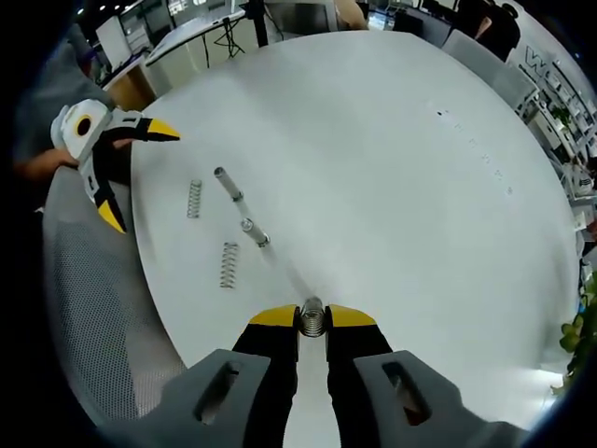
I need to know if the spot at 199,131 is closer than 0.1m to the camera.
No
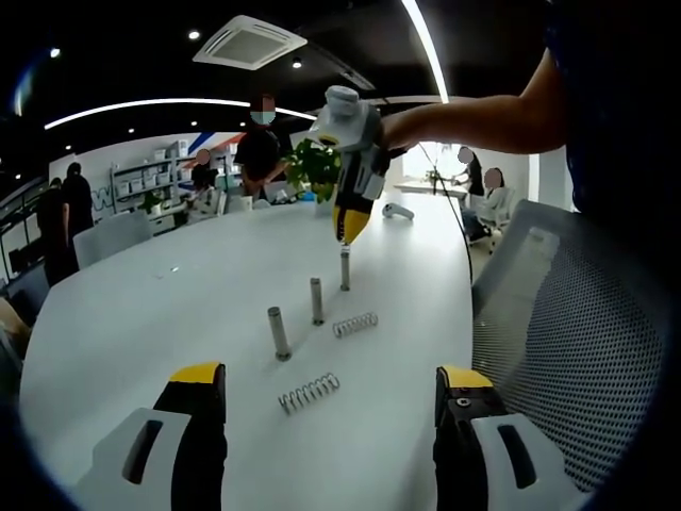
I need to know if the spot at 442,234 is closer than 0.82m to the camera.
Yes
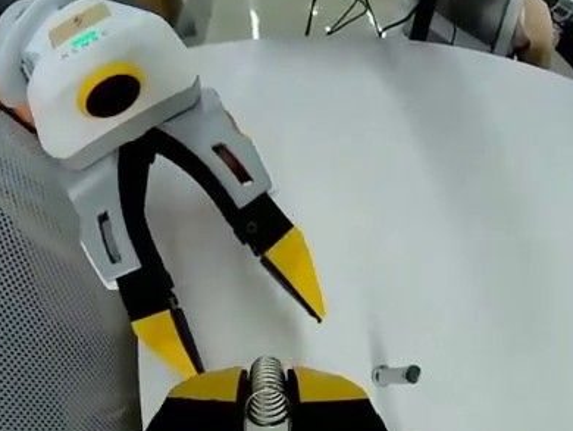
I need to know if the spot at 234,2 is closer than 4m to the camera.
Yes
